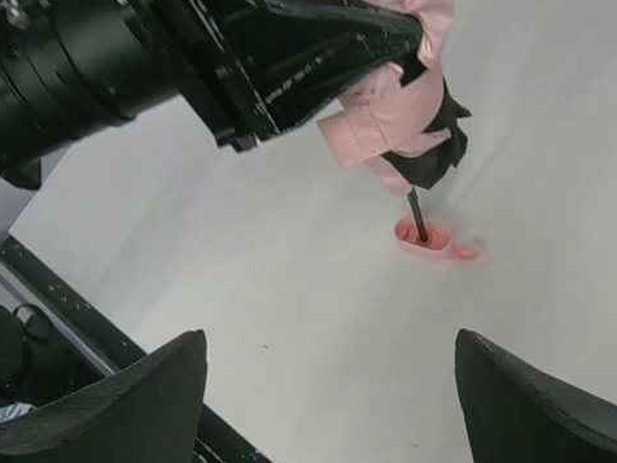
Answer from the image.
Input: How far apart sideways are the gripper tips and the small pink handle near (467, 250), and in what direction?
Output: Right: 12.0 cm
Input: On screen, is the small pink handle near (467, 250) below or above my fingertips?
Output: Above
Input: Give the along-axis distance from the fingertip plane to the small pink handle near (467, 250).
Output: 22.6 cm
